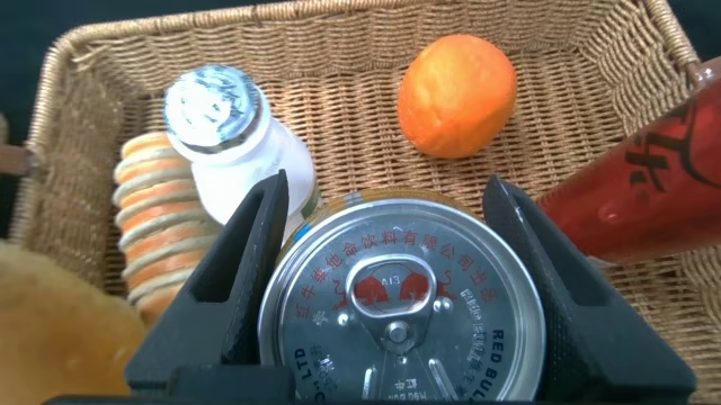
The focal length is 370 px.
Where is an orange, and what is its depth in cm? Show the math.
Position in the image: (457, 96)
Opposite edges: (416, 56), (495, 135)
Span in pixels = √((495 - 416)² + (135 - 56)²) = 112 px
Actual span ≈ 6.8 cm
Depth = focal length × actual span / span in pixels = 370 × 6.8 / 112 = 22.5 cm
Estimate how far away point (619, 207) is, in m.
0.17
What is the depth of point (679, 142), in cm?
13.4
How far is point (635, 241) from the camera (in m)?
0.17
